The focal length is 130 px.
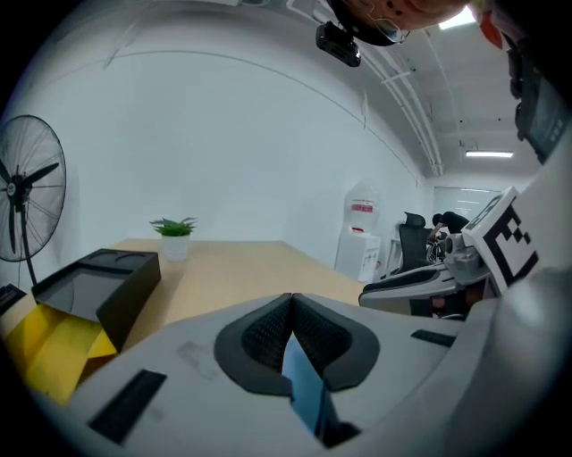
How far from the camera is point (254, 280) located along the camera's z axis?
379mm

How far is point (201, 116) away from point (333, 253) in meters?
1.443

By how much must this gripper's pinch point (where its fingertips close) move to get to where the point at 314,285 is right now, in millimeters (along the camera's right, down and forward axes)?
(69, 121, 281)

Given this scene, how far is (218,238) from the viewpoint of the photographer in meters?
0.744

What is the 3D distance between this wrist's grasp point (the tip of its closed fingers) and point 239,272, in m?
0.359

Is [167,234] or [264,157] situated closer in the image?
[167,234]

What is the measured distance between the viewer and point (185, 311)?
0.671 feet

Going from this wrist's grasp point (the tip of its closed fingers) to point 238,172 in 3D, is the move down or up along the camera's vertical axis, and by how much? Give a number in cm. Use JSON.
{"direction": "up", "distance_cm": 38.2}

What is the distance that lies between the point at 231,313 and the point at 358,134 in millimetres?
1731

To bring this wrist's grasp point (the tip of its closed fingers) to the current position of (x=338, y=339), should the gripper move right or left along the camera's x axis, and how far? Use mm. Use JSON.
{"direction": "right", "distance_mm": 17}

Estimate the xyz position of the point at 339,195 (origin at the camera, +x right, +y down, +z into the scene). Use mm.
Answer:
(447, -297, 1145)

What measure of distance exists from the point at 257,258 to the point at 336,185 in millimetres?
927

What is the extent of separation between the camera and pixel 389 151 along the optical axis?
1543 millimetres

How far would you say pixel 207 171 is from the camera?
2.157ft

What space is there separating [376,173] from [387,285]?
173.6 cm

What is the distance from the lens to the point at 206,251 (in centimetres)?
54.9

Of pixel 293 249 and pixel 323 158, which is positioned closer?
pixel 293 249

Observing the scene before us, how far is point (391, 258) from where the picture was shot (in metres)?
1.890

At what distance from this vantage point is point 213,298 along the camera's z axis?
0.872 feet

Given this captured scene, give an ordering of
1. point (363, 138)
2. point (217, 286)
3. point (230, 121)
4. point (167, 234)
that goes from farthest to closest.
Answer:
point (363, 138)
point (230, 121)
point (167, 234)
point (217, 286)

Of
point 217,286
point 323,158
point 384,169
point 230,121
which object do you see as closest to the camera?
point 217,286

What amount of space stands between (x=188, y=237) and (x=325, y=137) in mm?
1189

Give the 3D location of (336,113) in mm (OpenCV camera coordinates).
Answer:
(450, -1088, 1016)

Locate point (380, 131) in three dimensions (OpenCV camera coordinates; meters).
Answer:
(1.241, -1.319, 1.397)

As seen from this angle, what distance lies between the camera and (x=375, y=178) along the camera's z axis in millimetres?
1410

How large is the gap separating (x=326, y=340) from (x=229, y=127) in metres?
0.975
